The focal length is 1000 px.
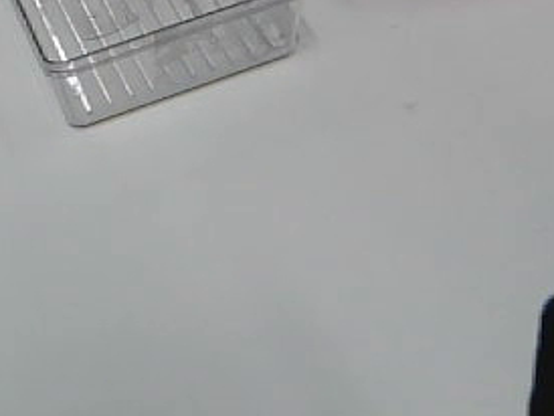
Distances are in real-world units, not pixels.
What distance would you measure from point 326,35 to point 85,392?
223 mm

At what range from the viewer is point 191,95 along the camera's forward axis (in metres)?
0.482

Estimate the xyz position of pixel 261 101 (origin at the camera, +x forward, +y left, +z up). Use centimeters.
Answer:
(48.1, 0.7, 5.1)

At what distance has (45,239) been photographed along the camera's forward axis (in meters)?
0.431

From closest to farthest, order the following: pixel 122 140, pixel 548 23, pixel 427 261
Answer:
pixel 427 261
pixel 122 140
pixel 548 23

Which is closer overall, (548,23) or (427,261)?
(427,261)

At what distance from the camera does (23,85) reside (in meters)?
0.485

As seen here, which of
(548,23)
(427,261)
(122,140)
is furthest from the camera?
(548,23)

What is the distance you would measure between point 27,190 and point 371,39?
189 millimetres

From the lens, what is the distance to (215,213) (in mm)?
441

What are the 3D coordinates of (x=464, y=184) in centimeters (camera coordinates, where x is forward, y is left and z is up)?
(45.1, -8.3, 1.1)

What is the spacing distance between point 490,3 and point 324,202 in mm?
159

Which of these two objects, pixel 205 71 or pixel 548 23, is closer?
pixel 205 71

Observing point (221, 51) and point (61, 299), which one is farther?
point (221, 51)

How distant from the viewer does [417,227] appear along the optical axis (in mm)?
437

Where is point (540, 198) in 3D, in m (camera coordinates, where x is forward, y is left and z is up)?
(0.447, -0.114, 0.005)

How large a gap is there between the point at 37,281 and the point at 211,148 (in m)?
0.102

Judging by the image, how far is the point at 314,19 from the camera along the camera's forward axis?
1.691ft

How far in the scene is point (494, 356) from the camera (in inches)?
15.80

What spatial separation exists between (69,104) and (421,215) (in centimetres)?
16.9

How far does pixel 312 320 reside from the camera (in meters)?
0.409

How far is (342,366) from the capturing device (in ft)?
1.304
